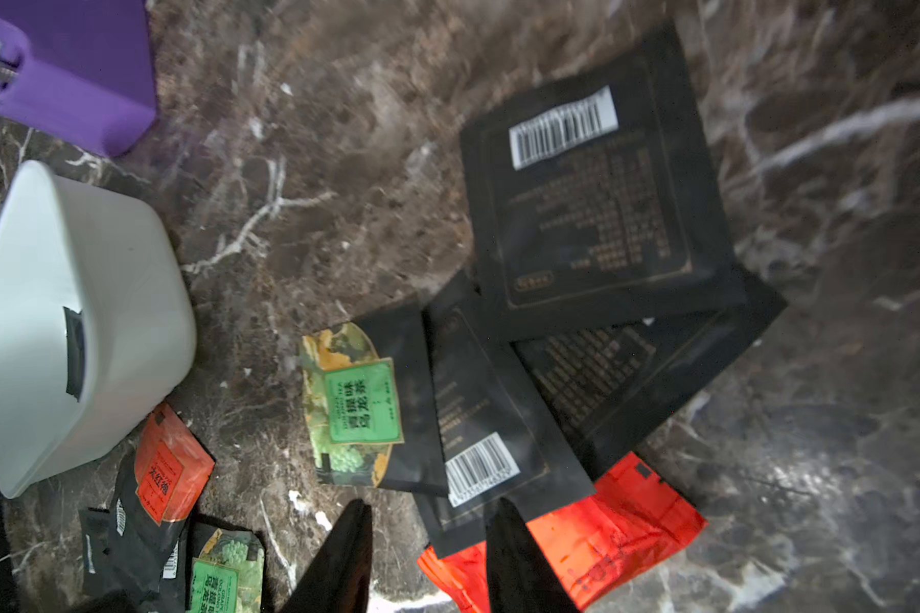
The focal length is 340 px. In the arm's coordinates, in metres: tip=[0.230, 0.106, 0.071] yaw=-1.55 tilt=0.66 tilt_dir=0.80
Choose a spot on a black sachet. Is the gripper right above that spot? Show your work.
Black sachet: at (486, 478)
Going straight down, the gripper lands at: (487, 445)
Error right in the picture ≈ 0.001 m
Error up in the picture ≈ -0.013 m
Picture right, in the arm's axes = (cos(yaw), sin(yaw)) = (cos(-1.55), sin(-1.55)) = (0.021, -1.000)
Picture up, in the arm's axes = (-sin(yaw), cos(yaw)) = (1.000, 0.021)
Move = error right × picture right + error up × picture up = 0.001 × (0.021, -1.000) + (-0.013) × (1.000, 0.021) = (-0.013, -0.001) m
Goal = tip + move = (0.230, 0.106) + (-0.013, -0.001) = (0.217, 0.105) m
Distance to move = √((-0.013)² + (-0.001)²) = 0.013 m
Lined up (within 0.02 m)? 0.013 < 0.02, so yes
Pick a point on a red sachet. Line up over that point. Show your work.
Red sachet: at (614, 535)
Going straight down, the gripper lands at: (487, 445)
Error right in the picture ≈ 0.047 m
Error up in the picture ≈ -0.021 m
Picture right, in the arm's axes = (cos(yaw), sin(yaw)) = (cos(-1.55), sin(-1.55)) = (0.021, -1.000)
Picture up, in the arm's axes = (-sin(yaw), cos(yaw)) = (1.000, 0.021)
Move = error right × picture right + error up × picture up = 0.047 × (0.021, -1.000) + (-0.021) × (1.000, 0.021) = (-0.020, -0.047) m
Goal = tip + move = (0.230, 0.106) + (-0.020, -0.047) = (0.210, 0.059) m
Distance to move = √((-0.020)² + (-0.047)²) = 0.051 m
Lined up to begin with (within 0.02 m)? 0.051 ≥ 0.02, so no
